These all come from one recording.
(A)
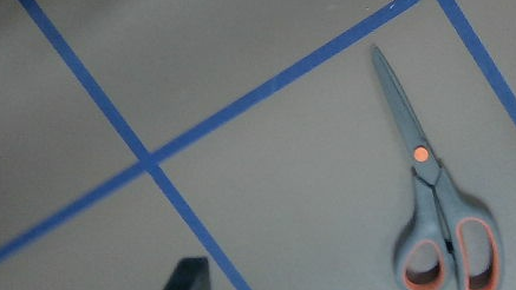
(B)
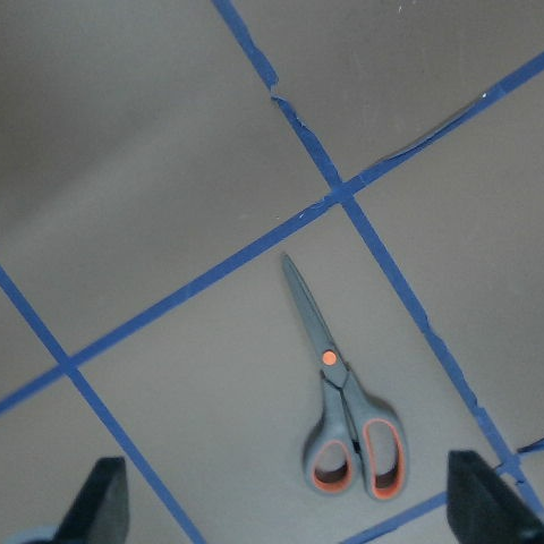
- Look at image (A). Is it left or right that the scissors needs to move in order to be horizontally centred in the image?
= left
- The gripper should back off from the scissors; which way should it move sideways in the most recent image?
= left
